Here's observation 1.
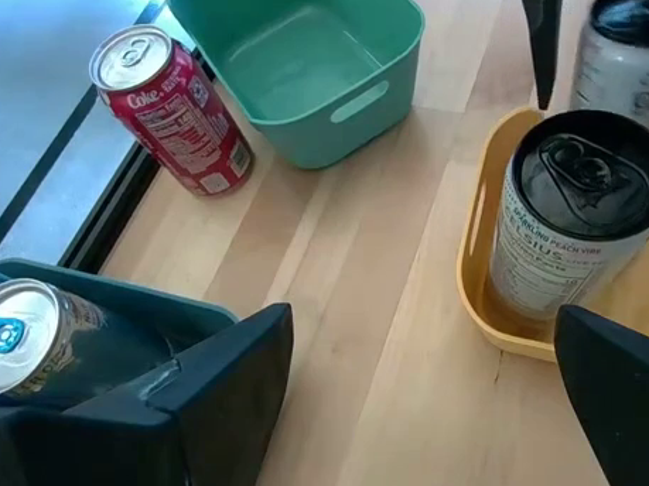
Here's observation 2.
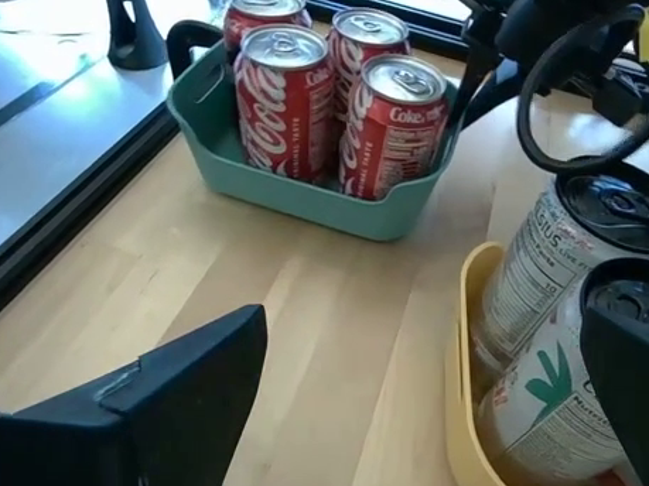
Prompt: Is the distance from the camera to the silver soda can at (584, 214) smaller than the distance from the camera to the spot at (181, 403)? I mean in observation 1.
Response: nope

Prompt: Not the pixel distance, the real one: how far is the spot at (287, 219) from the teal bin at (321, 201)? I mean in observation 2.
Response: 0.048 m

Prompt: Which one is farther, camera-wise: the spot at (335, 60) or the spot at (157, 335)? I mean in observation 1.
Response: the spot at (335, 60)

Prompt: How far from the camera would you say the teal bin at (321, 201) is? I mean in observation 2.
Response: 0.334 m

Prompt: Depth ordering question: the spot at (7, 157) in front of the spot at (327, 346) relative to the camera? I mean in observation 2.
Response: nope

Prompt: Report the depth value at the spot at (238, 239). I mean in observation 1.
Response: 0.370 m

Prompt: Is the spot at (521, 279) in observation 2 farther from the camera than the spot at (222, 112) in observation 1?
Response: nope

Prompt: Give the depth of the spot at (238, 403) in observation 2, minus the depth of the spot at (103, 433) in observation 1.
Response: 0.045 m

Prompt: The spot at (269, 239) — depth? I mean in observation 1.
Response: 0.363 m

